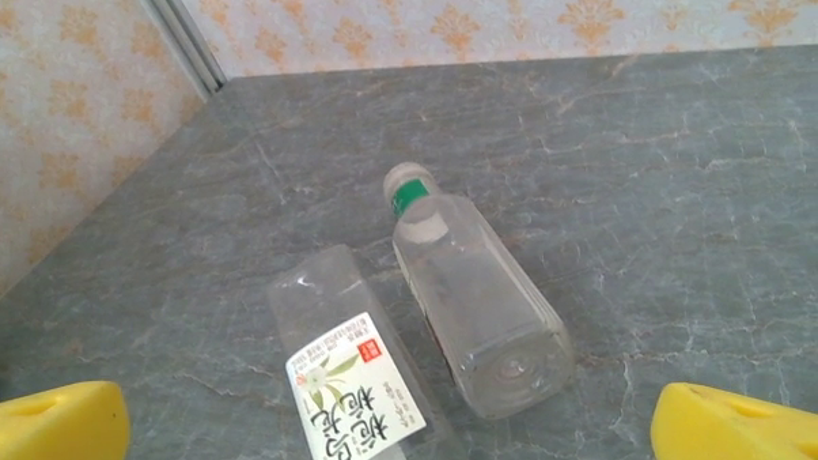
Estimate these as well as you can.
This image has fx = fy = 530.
If a push sent the white-label bottle at (502, 338) sliding away from the red label at (370, 349), which direction would it head from the camera's viewpoint, left or right?
[A] left [B] right

B

Were the wrist camera rolled upside down about its lens axis, would the white label at (358, 406) show up to the left or right of the white-label bottle at (502, 338)?
[A] left [B] right

B

